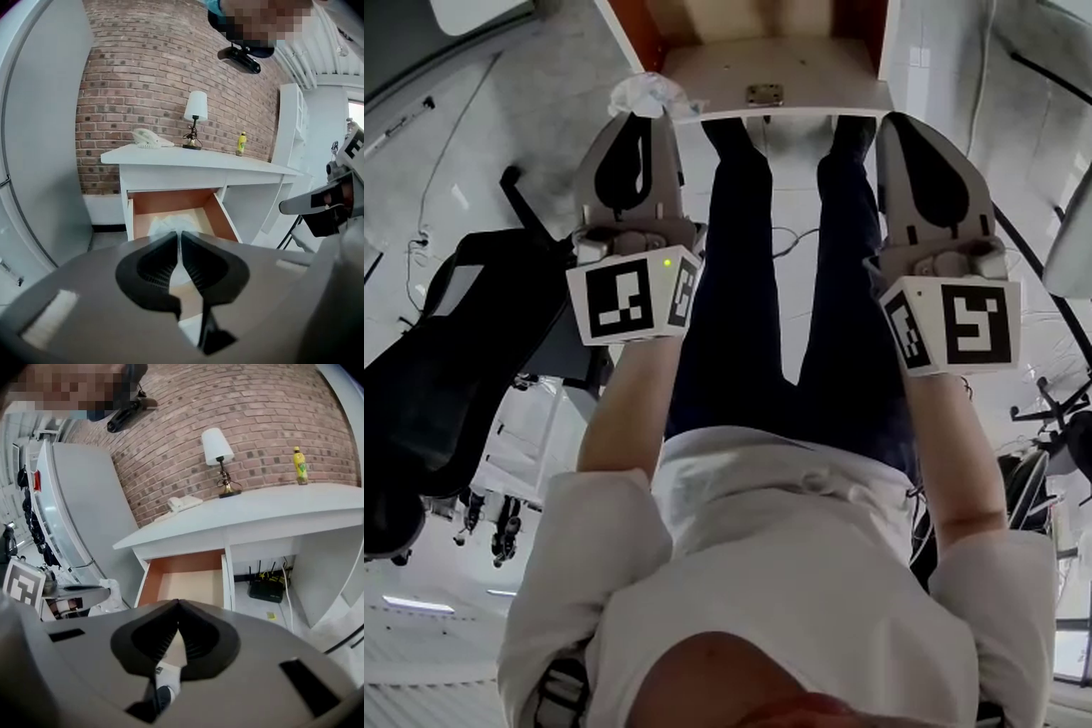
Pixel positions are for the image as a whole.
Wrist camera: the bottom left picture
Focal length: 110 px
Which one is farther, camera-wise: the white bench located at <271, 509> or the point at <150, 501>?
The point at <150, 501>
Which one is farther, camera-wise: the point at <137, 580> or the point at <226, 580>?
The point at <137, 580>
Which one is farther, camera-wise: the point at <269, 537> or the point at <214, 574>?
The point at <214, 574>
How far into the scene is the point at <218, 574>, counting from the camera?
369 mm
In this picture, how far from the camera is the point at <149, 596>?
378 mm
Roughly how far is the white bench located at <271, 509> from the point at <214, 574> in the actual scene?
282 mm
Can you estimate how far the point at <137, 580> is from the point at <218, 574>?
685 mm
